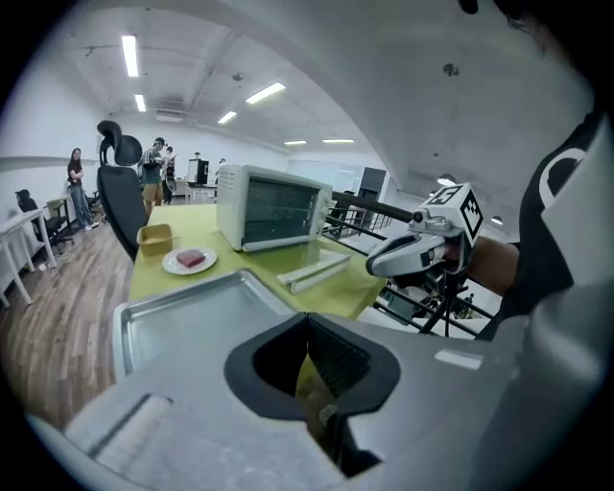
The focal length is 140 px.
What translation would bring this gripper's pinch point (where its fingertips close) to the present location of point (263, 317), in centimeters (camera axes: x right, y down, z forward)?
(-9.1, 9.2, 15.0)

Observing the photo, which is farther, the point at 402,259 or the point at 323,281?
the point at 323,281

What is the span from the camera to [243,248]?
43.3 centimetres

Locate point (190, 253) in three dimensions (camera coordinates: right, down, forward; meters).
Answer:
(-0.324, 0.028, 0.346)

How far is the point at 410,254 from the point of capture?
16.1 cm

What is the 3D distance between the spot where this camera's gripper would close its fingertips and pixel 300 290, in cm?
24.5

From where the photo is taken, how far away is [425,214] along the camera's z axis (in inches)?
7.51

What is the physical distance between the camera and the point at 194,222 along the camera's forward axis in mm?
606

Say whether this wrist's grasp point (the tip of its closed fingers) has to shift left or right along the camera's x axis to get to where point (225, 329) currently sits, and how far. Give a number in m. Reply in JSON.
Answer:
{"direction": "left", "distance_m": 0.148}

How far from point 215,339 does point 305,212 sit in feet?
1.83

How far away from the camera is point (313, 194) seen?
0.61m

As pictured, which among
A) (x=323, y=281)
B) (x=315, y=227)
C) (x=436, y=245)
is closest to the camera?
(x=436, y=245)

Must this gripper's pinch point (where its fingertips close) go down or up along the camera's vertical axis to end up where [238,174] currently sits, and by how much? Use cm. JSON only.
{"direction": "up", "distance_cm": 24.6}

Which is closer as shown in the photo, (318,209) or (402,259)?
(402,259)

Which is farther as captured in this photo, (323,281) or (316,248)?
(316,248)

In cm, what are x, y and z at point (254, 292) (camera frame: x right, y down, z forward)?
(-11.8, 11.4, 31.5)

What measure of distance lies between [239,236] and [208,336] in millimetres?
285

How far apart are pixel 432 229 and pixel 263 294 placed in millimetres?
343

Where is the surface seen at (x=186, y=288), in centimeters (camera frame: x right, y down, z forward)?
(-24.5, 9.2, 24.3)

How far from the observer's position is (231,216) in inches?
16.47

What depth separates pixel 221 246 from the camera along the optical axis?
18.20 inches

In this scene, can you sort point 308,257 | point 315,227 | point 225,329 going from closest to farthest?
point 225,329 < point 308,257 < point 315,227

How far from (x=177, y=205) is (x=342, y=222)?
1269 millimetres

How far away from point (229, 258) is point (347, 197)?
39.45 inches

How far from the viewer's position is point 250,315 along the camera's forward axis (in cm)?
25.8

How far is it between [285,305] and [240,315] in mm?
91

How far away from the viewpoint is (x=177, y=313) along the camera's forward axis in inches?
8.01
